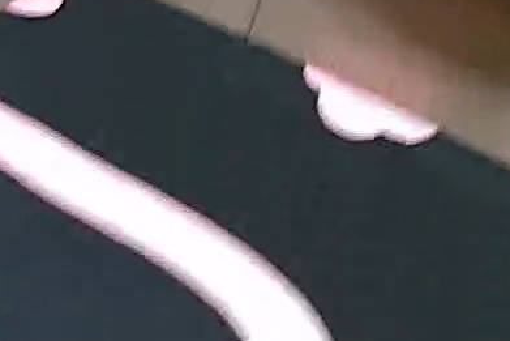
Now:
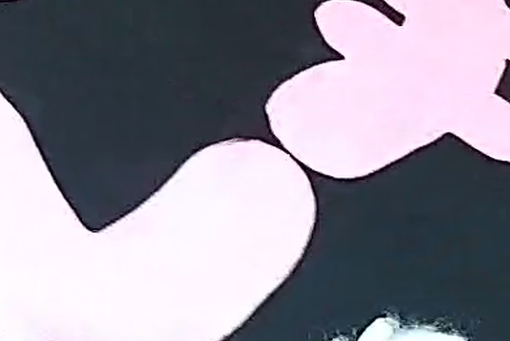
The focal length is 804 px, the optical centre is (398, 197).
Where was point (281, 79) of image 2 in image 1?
out of view
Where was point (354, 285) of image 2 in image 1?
out of view
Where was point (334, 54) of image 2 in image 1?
out of view
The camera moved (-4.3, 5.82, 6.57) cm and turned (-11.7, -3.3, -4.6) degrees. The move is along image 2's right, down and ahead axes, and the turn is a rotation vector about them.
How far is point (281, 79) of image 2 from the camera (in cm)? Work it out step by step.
In image 1: out of view, so can't triangulate
Estimated depth ≈ 19.5 cm
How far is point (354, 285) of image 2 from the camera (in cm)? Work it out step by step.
In image 1: out of view, so can't triangulate
Estimated depth ≈ 16.8 cm
